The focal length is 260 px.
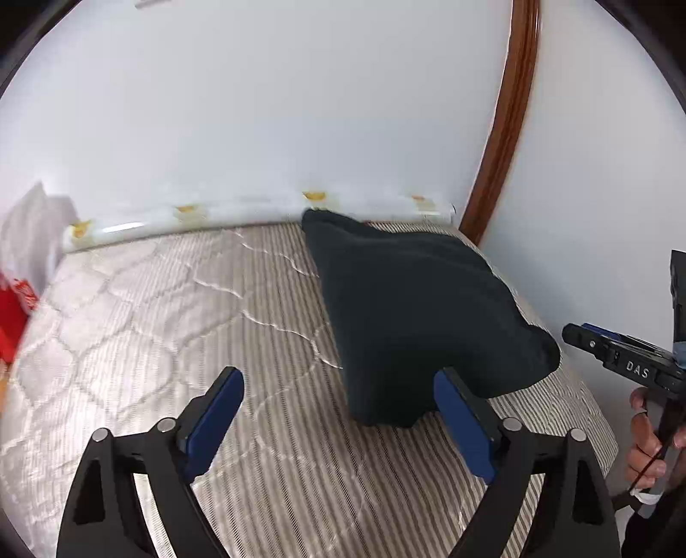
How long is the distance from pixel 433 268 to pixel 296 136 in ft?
1.191

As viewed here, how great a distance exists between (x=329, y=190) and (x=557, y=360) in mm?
500

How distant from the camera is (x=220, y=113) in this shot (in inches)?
13.87

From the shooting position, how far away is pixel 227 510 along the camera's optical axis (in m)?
0.146

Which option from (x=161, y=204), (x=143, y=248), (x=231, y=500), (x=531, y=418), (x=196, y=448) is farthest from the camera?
(x=161, y=204)

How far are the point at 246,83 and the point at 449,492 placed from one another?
2.074 ft

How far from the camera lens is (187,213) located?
0.391 metres

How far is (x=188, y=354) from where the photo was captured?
0.815 feet

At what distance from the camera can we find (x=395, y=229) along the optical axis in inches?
20.50

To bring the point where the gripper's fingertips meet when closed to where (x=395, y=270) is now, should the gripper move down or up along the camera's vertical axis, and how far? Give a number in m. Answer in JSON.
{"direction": "up", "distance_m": 0.062}

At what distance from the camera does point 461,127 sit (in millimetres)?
487

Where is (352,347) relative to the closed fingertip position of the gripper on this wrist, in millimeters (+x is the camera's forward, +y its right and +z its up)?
(84, 9, -6)

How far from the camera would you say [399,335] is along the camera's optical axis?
0.212m

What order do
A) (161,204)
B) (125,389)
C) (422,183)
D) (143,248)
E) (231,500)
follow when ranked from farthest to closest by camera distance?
1. (422,183)
2. (161,204)
3. (143,248)
4. (125,389)
5. (231,500)

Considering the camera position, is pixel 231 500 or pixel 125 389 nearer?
pixel 231 500

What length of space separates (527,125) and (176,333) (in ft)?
2.777

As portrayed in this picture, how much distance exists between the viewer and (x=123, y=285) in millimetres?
296

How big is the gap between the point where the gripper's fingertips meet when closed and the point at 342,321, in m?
0.107

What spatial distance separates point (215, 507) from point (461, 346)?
0.253 m

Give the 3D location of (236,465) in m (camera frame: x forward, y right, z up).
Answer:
(0.178, -0.089, -0.142)

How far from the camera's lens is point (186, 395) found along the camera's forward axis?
21.5cm

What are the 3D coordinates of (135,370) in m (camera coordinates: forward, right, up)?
(0.217, -0.226, -0.080)

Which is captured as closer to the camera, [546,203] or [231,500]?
[231,500]

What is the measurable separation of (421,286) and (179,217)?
1.334 feet

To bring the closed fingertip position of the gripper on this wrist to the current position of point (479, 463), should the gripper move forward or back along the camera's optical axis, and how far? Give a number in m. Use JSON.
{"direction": "back", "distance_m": 0.069}

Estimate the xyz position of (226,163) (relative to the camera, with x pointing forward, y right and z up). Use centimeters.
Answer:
(42.3, -22.0, 25.4)
